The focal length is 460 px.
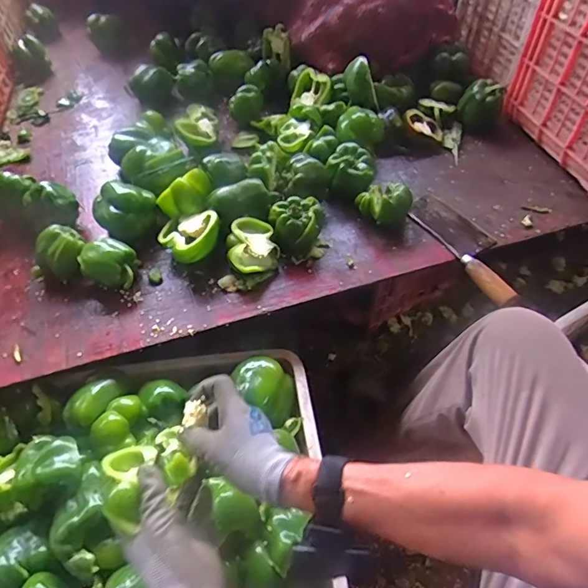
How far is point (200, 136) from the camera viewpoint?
906mm

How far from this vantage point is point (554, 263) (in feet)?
3.84

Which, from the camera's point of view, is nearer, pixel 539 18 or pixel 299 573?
pixel 299 573

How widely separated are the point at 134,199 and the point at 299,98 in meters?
0.43

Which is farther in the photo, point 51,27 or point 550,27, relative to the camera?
point 51,27

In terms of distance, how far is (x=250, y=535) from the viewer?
53.7 cm

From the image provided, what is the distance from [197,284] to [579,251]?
1106 millimetres

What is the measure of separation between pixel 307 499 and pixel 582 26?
2.942 ft

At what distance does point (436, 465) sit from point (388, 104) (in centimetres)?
78.4

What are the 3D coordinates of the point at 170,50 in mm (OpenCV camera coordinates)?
(-292, -574, 1085)

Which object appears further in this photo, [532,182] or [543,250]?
[543,250]

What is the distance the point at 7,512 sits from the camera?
581 mm

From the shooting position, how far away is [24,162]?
93.2 centimetres

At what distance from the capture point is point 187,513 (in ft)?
1.53

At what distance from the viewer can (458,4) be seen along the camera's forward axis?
1110 millimetres

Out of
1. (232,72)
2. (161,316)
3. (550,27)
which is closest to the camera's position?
(161,316)

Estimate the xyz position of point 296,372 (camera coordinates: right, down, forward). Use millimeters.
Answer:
(4, 119, 701)

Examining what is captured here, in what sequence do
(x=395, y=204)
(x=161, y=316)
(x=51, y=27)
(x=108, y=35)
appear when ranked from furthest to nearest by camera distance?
(x=51, y=27), (x=108, y=35), (x=395, y=204), (x=161, y=316)

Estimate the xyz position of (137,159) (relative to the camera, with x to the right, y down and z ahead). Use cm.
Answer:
(-27.3, -23.5, 80.0)

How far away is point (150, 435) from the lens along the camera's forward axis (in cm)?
60.3

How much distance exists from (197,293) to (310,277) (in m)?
0.18

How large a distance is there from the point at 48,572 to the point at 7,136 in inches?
34.25

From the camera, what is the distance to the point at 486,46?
1.03m
